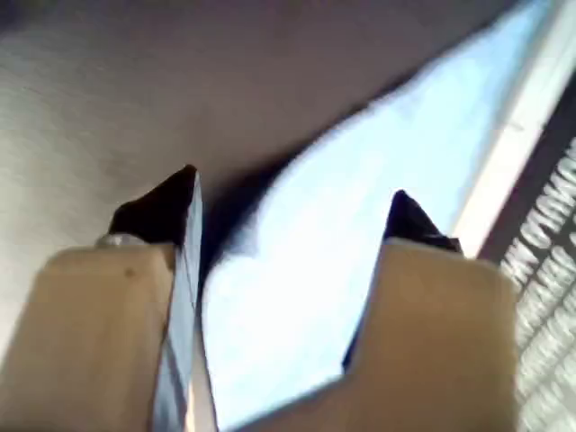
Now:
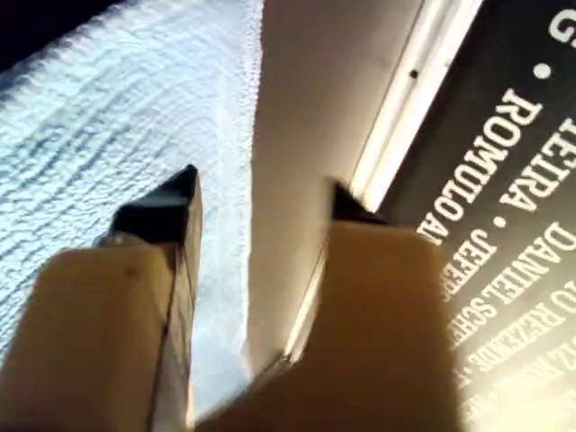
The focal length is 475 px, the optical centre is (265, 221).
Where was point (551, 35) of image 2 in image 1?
out of view
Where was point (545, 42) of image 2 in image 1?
out of view
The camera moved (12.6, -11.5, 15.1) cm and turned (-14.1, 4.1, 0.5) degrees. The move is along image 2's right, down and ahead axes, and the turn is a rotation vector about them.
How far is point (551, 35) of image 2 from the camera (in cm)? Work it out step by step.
Same point in image 1: out of view, so can't triangulate
Depth: about 30.5 cm
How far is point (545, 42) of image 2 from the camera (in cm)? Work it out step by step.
Same point in image 1: out of view, so can't triangulate
Depth: about 30.9 cm
